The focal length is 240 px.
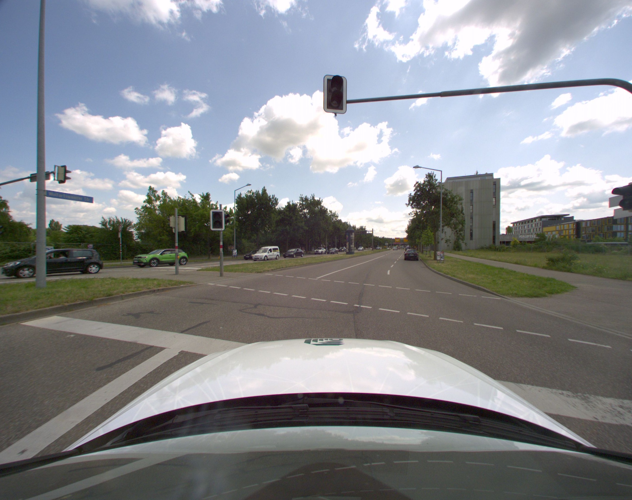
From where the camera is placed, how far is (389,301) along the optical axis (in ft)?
23.0

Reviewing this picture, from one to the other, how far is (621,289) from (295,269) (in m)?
14.4

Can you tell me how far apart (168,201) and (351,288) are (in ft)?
89.3

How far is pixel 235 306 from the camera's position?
586 centimetres

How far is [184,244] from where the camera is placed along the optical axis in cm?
3149

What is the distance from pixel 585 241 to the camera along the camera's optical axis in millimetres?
67199

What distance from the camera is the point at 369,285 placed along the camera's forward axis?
9821 millimetres

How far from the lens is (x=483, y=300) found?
24.2 feet

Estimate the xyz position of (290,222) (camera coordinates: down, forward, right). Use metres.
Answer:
(-4.98, 45.53, -5.81)

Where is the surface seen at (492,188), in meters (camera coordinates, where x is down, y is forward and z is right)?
(-19.11, 76.25, 55.38)

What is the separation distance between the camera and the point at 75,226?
24.4m

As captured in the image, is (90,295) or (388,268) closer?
(90,295)

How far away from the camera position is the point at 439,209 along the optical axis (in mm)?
26519

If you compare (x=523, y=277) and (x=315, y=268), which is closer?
(x=523, y=277)

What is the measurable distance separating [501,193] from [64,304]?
96416 millimetres

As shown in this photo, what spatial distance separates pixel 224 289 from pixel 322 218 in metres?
49.3

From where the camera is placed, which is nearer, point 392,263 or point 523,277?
point 523,277

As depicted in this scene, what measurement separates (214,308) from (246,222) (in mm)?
32899

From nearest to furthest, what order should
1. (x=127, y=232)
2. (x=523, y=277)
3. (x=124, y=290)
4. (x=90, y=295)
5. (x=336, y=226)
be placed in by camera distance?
(x=90, y=295) → (x=124, y=290) → (x=523, y=277) → (x=127, y=232) → (x=336, y=226)

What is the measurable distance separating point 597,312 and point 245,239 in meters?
42.5

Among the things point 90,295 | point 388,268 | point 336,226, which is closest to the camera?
point 90,295

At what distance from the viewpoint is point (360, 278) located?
38.9ft

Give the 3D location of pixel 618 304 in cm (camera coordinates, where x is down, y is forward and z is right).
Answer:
(158, 681, 859)
